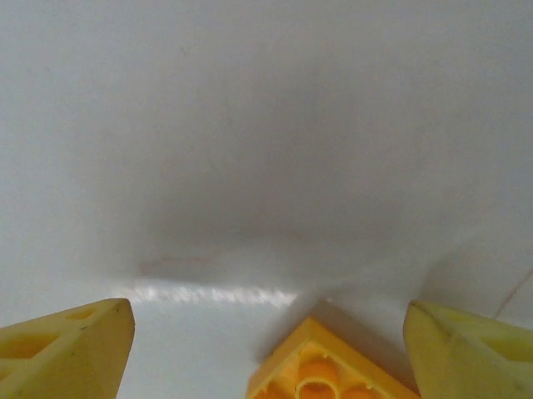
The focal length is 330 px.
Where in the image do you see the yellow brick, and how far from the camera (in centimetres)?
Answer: column 321, row 374, 9.7 cm
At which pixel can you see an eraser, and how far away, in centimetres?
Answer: I don't see the eraser anywhere in the frame.
